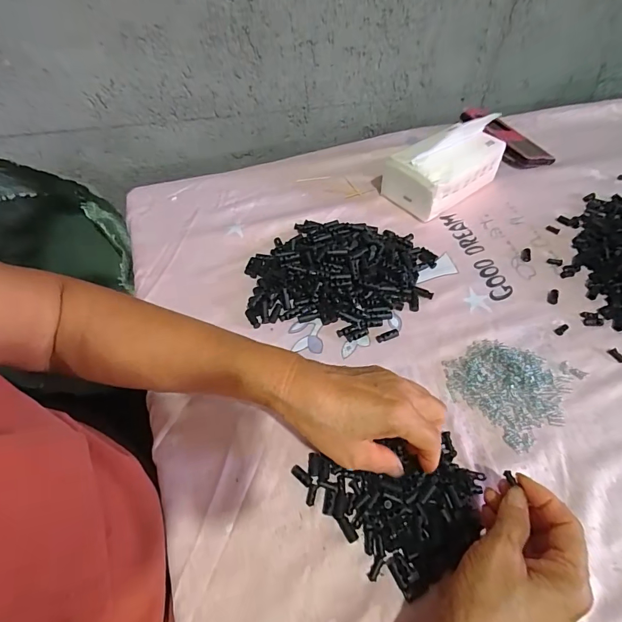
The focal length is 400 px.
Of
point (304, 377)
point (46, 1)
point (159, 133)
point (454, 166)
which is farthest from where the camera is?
point (159, 133)

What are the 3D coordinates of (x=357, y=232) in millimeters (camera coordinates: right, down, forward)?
(60, -101, 518)

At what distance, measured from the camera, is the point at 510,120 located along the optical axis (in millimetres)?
720

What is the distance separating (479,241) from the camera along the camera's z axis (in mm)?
541

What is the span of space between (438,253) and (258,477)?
0.353 m

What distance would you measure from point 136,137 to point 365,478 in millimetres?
781

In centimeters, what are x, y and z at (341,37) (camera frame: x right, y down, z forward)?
(5.7, -52.3, 77.0)

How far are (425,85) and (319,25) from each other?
27.5 centimetres

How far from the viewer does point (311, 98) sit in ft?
2.768

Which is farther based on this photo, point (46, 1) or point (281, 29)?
point (281, 29)

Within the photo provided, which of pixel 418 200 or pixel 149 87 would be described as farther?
pixel 149 87

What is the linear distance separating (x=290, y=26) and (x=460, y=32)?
351 mm

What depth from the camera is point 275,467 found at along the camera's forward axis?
35.7 centimetres

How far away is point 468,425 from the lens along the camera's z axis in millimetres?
387

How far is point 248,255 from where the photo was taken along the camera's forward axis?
50.9 cm

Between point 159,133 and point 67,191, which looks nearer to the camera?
point 67,191

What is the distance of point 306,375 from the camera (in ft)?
1.000

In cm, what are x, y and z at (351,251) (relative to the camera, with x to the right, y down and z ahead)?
(4.9, -7.2, 48.5)

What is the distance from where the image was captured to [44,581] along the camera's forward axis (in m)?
0.220

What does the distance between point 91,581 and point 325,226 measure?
42.5 centimetres

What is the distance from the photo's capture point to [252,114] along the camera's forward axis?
2.729ft

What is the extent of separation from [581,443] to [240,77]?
79.4cm

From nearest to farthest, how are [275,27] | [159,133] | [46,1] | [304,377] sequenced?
1. [304,377]
2. [46,1]
3. [275,27]
4. [159,133]
